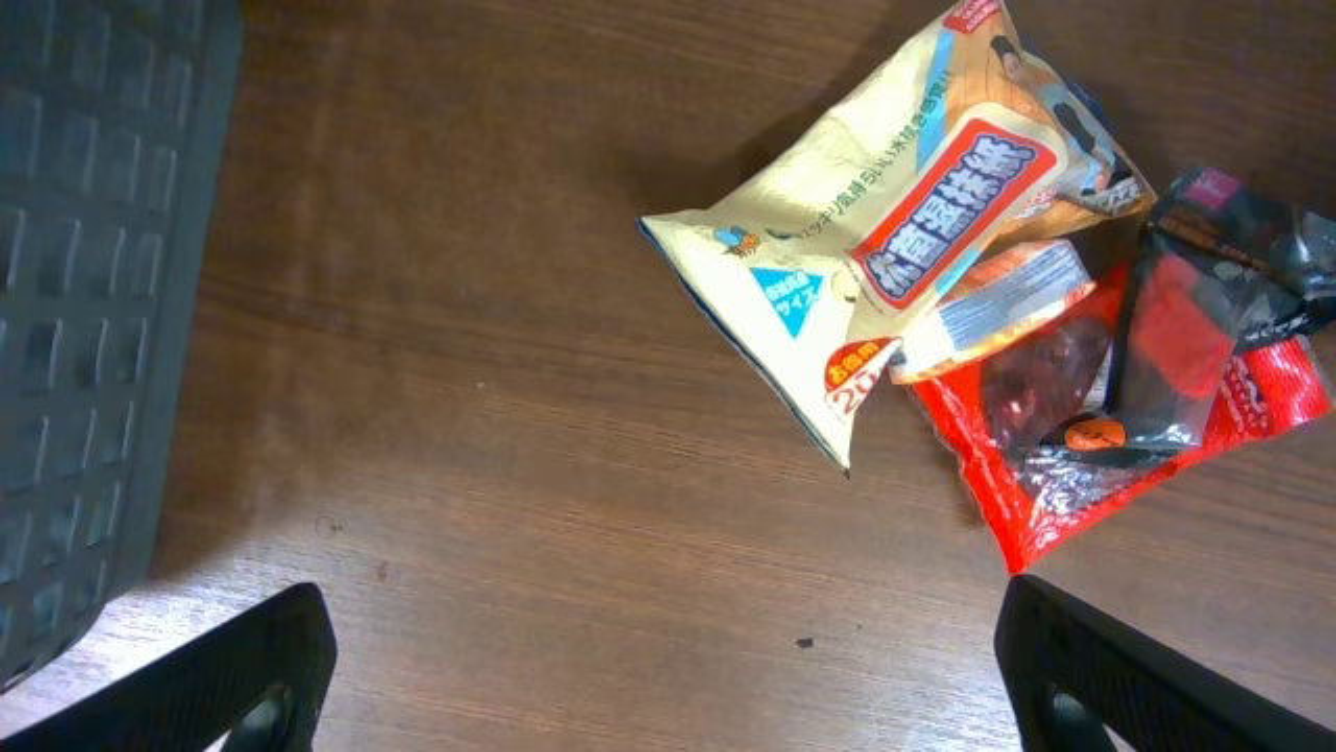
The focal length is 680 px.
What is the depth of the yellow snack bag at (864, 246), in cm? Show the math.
True span ≈ 17.9 cm
Edges: (739, 347), (1065, 86)
Apparent span = sqrt((1065 - 739)^2 + (347 - 86)^2) = 418 px
Distance from the camera = focal length * true span / apparent span = 680 * 17.9 / 418 = 29.1 cm
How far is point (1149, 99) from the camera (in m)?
0.320
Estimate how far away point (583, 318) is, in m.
0.332
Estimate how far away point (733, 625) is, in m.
0.340
